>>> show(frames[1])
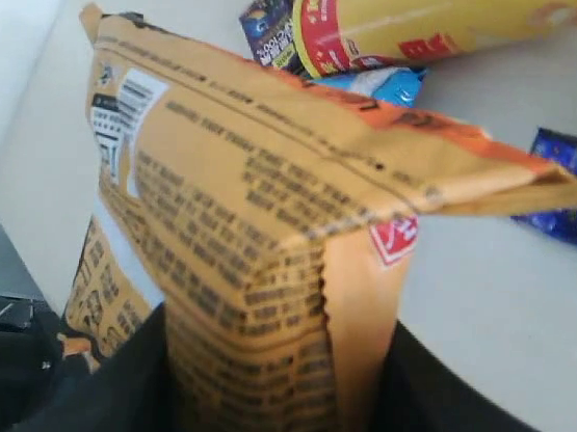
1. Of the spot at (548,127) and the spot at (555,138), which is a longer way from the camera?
the spot at (548,127)
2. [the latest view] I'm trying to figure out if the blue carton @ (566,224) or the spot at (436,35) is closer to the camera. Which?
That would be the blue carton @ (566,224).
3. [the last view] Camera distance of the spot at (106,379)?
It's about 8.3cm away.
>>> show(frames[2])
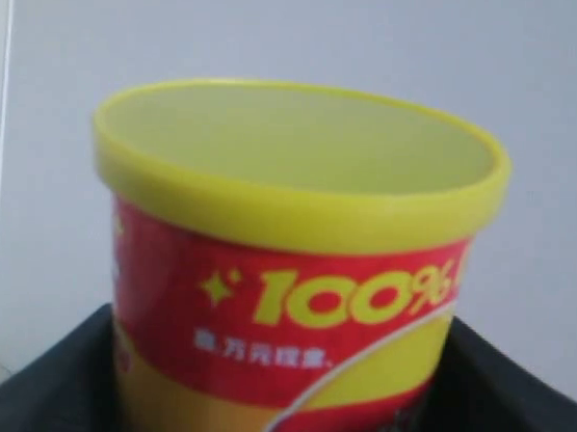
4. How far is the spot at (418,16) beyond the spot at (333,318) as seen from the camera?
The spot at (418,16) is 27.8cm farther back.
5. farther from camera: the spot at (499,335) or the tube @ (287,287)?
Looks like the spot at (499,335).
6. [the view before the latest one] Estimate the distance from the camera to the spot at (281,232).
Roughly 7.0cm.
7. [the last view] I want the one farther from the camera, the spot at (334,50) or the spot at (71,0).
The spot at (71,0) is further.
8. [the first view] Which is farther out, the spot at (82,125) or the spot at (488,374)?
The spot at (82,125) is deeper.
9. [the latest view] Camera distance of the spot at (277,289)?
7.1cm or so.
